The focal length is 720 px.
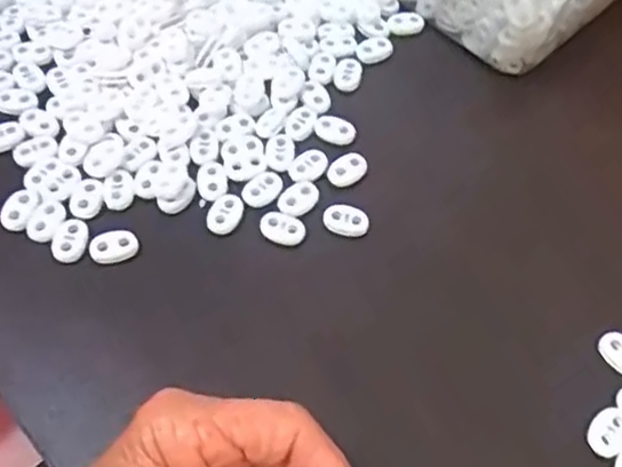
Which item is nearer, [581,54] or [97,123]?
[97,123]

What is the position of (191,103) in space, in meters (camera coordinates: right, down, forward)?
(-0.065, -0.071, 0.391)

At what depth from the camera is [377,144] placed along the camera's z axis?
0.394m

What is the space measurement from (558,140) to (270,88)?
171 millimetres

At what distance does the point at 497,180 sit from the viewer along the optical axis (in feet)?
1.306

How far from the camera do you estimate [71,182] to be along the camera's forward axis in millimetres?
362

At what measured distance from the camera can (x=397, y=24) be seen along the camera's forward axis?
1.445 feet

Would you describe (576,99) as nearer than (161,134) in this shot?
No

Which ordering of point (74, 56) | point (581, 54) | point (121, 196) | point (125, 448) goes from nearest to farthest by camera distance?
point (125, 448) → point (121, 196) → point (74, 56) → point (581, 54)

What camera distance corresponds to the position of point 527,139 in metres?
0.417

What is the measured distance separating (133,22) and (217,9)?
4.9cm

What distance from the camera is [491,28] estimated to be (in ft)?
1.336

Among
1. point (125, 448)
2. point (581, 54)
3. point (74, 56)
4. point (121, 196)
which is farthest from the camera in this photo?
point (581, 54)

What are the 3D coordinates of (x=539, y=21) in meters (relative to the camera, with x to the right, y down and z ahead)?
(0.124, -0.115, 0.391)

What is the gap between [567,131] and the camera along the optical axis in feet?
1.396

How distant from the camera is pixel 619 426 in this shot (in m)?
0.311

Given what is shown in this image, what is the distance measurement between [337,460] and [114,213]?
0.590 feet

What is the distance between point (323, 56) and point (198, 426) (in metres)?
0.251

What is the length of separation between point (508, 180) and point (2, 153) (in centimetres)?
27.3

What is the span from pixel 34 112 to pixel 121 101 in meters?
0.048

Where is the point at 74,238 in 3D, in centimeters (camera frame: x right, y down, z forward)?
(-11.4, 0.2, 34.4)

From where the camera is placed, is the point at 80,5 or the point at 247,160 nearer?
the point at 247,160

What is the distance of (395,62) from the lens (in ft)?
1.407
